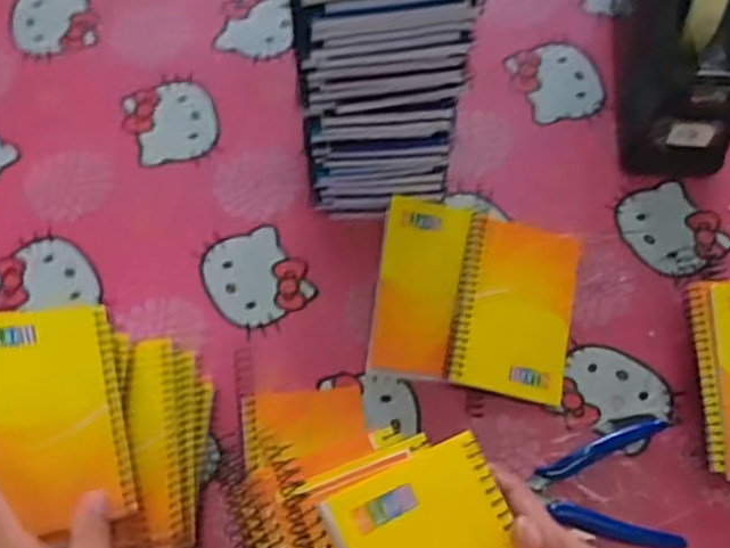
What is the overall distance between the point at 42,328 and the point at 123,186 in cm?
17.7

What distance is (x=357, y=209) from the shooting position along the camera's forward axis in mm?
554

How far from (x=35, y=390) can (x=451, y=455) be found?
0.823ft

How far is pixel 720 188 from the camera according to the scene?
56.8 cm

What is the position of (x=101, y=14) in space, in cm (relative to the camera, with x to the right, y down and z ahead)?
(-22.5, -21.8, 66.5)

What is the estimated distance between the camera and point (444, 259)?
0.526 m

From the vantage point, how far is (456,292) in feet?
1.685

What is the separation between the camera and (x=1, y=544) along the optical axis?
31.9cm

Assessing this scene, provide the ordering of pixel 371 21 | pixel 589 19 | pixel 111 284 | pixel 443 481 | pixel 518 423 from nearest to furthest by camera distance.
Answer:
1. pixel 443 481
2. pixel 371 21
3. pixel 518 423
4. pixel 111 284
5. pixel 589 19

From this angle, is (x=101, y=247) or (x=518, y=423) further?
(x=101, y=247)

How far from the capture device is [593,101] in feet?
1.978

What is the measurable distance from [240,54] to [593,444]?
431 mm

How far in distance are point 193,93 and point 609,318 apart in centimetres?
38.3

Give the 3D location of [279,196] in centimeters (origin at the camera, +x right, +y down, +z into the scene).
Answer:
(-6.6, -5.7, 57.6)

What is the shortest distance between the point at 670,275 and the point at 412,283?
194mm

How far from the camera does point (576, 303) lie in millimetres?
532

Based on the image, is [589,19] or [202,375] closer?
[202,375]

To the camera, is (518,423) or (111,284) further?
(111,284)

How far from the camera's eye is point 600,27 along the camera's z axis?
633 millimetres

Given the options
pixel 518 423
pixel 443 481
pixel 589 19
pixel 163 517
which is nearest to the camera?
pixel 443 481

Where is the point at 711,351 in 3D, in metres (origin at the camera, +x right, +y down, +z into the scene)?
(0.229, 0.052, 0.455)

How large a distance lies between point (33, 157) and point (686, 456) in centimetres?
54.6

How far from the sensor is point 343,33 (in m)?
0.397
